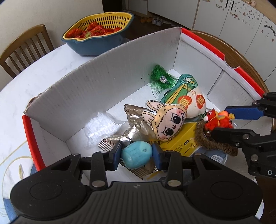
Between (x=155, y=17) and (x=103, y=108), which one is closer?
(x=103, y=108)

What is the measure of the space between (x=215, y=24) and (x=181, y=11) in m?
0.570

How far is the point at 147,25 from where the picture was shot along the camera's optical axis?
183.3 centimetres

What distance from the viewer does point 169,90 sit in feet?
0.698

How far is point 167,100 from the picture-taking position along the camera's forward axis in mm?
184

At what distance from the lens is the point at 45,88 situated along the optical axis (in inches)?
10.45

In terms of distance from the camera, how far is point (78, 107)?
173 mm

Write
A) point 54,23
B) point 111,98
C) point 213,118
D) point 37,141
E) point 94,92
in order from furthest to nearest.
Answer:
point 54,23 > point 111,98 > point 94,92 > point 213,118 > point 37,141

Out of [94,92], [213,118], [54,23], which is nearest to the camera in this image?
[213,118]

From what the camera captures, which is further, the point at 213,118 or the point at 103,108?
the point at 103,108

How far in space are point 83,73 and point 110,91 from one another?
0.063m

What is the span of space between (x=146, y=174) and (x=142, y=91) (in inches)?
5.97

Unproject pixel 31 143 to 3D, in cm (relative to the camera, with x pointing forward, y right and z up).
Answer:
(9.5, -10.6, -2.8)

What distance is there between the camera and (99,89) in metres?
0.178

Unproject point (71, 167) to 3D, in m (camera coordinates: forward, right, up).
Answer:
(0.071, -0.042, -0.034)

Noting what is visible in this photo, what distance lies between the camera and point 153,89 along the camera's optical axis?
0.821ft

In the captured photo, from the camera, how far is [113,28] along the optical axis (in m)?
0.333

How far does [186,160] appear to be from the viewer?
88 mm

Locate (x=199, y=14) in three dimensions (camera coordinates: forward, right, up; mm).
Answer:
(1163, 828, 1325)

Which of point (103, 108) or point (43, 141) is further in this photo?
point (103, 108)

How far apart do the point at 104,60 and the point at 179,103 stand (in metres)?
0.116

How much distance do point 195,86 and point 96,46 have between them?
227 millimetres

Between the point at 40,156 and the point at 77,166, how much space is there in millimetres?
56
